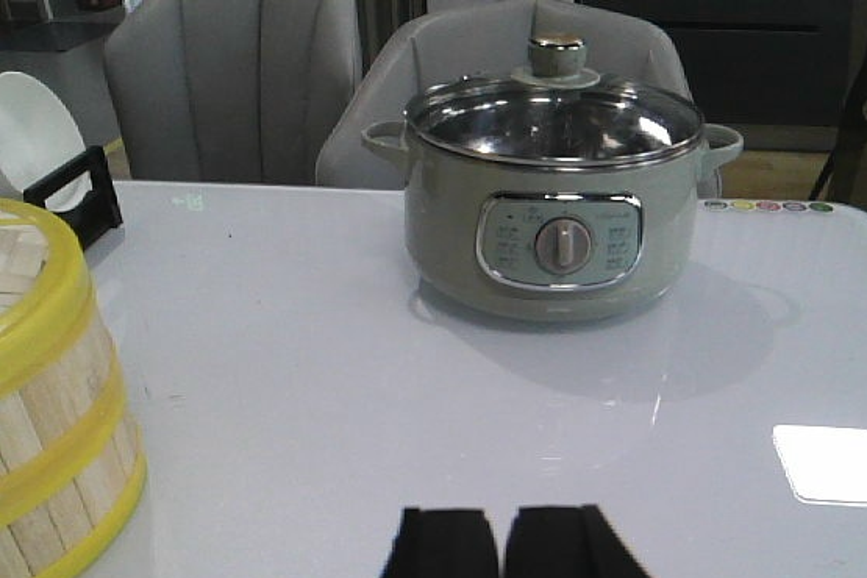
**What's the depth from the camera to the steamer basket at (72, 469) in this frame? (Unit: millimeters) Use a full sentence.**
The camera sees the steamer basket at (72, 469) at a depth of 387 mm.

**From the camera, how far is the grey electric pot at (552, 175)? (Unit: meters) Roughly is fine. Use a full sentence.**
In camera coordinates, the grey electric pot at (552, 175) has a depth of 0.53 m.

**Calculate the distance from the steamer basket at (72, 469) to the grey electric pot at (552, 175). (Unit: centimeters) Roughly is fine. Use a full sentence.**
A straight line from the steamer basket at (72, 469) to the grey electric pot at (552, 175) would be 34 cm long.

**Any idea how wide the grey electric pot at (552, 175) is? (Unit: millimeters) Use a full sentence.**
The grey electric pot at (552, 175) measures 257 mm across.

